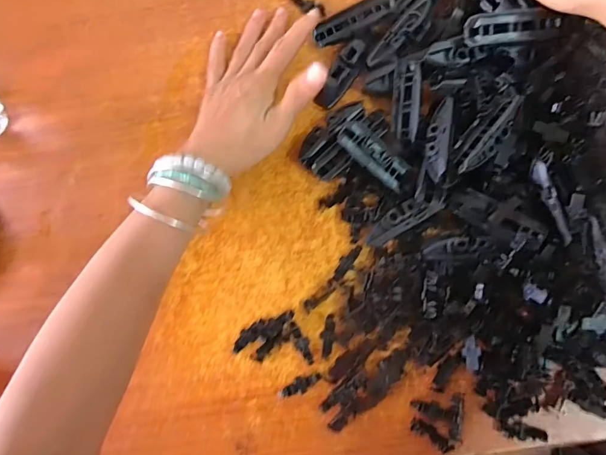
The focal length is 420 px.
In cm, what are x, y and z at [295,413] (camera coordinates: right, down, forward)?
(-0.6, 14.7, 33.7)

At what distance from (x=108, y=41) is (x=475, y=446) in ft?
1.509

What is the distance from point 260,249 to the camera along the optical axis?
1.155 ft

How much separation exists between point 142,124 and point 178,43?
8.2cm

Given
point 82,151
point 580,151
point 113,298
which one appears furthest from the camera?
point 82,151

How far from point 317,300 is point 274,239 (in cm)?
6.1

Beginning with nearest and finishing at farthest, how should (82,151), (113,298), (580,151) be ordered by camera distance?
(113,298) → (580,151) → (82,151)

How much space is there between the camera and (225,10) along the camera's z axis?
1.255ft

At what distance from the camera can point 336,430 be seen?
330 mm

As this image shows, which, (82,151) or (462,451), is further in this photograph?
(82,151)

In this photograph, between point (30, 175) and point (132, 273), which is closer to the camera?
point (132, 273)

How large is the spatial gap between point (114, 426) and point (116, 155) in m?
0.223

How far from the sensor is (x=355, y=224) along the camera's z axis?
0.346m

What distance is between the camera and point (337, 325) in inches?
13.39

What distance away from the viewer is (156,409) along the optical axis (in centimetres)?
34.4

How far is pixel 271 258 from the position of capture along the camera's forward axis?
351mm

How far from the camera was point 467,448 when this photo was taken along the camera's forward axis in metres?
0.321

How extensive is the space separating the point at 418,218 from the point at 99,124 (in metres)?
0.284

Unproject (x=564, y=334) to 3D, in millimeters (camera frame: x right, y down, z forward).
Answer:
(196, 80, 312)

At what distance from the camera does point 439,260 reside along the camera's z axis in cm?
32.2

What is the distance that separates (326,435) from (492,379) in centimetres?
13.4

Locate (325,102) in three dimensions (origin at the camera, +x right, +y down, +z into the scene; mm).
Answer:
(20, -109, 367)

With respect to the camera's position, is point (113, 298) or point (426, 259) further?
point (426, 259)
